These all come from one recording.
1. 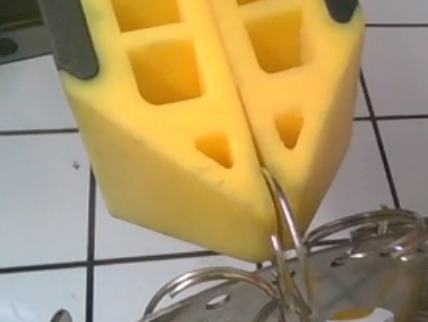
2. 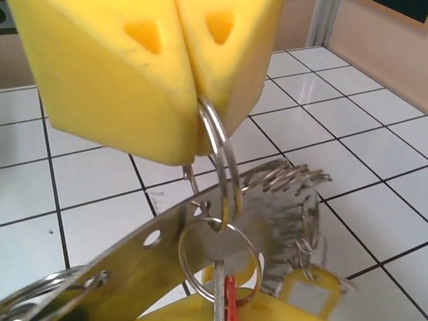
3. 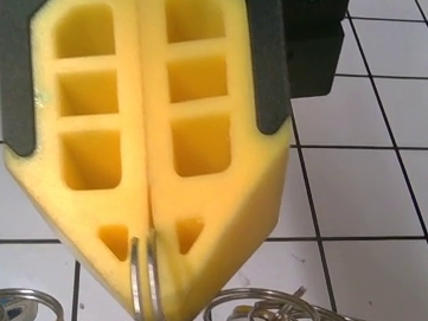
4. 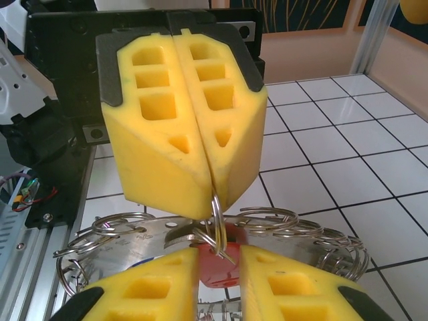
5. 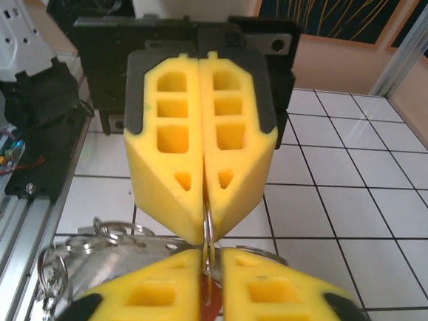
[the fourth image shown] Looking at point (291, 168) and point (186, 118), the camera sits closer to point (186, 118).
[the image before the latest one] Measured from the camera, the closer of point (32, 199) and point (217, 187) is point (217, 187).
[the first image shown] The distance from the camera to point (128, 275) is 39 cm.
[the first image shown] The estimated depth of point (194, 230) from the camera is 11 cm.
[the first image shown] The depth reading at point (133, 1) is 10 cm.
